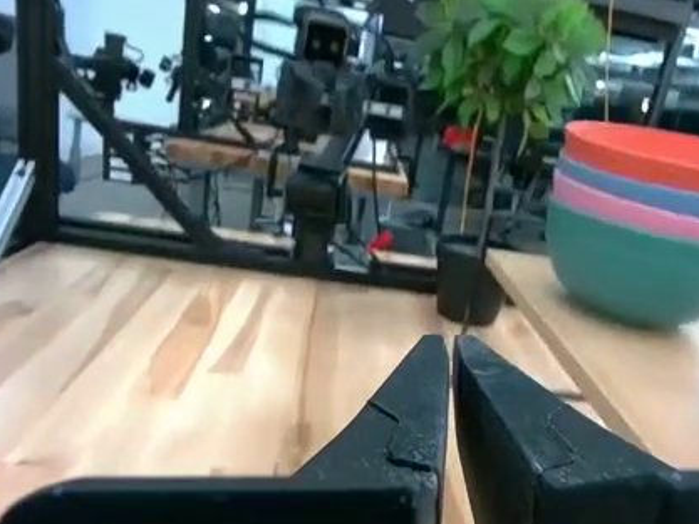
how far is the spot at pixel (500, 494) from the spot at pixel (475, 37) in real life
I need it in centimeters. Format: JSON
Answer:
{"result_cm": 64.2}
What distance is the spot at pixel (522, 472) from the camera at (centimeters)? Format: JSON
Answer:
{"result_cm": 6.4}
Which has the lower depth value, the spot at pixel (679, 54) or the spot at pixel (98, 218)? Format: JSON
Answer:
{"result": "spot at pixel (98, 218)"}
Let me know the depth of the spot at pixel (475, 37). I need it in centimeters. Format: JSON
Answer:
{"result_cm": 63.0}
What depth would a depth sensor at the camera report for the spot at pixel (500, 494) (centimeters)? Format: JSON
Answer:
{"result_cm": 7.3}
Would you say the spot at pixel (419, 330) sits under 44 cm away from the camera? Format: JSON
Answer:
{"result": false}
